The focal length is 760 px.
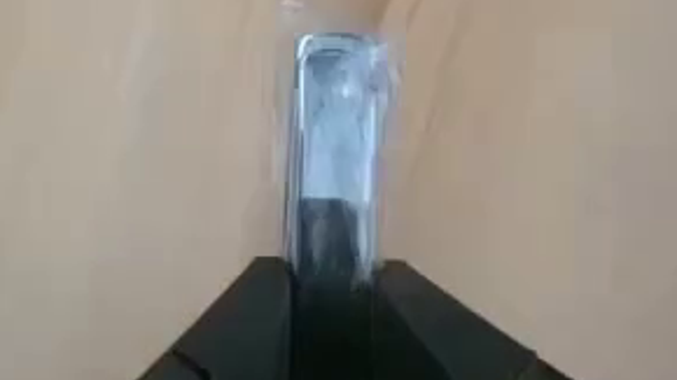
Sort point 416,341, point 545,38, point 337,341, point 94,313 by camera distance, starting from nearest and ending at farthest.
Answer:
point 416,341 → point 337,341 → point 94,313 → point 545,38

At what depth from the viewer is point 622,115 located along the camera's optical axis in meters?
0.16

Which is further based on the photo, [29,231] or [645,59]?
[645,59]

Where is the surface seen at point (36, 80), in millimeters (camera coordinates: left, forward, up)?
(61, 148, 22)

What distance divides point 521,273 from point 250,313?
0.08 metres

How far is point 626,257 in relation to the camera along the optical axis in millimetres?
154

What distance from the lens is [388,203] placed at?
0.495 feet

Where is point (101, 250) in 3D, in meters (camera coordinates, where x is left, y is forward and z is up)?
(0.046, 0.143, -0.012)

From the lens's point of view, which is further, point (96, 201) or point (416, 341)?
point (96, 201)

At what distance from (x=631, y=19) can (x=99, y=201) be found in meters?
0.12

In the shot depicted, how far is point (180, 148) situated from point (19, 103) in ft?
0.11

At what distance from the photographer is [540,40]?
16.2 cm

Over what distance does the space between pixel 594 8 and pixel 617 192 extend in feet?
0.13

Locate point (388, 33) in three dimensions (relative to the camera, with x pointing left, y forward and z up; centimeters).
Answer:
(-1.0, 15.9, 3.3)

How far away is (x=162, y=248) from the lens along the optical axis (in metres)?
0.14

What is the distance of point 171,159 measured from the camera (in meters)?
0.15

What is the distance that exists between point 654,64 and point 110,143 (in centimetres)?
11.3

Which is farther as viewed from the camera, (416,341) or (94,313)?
(94,313)

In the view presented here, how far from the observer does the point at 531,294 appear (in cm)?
15.0

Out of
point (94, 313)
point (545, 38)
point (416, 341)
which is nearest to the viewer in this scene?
point (416, 341)

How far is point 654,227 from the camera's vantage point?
0.512 feet

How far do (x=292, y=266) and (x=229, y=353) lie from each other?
0.101ft

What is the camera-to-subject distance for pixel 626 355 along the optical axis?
0.15 meters
